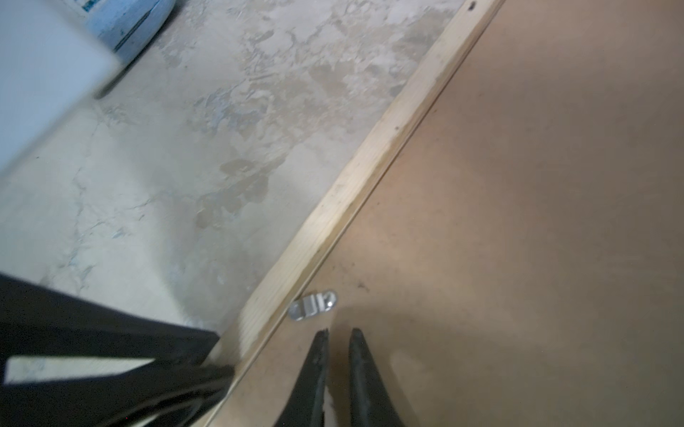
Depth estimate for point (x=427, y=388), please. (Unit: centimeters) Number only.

9.2

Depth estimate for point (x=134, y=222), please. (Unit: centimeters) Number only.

18.6

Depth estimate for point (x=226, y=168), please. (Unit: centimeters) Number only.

17.3

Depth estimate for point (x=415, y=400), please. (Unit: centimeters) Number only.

9.2

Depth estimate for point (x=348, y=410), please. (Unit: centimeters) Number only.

9.7

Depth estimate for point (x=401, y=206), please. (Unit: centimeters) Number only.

11.7

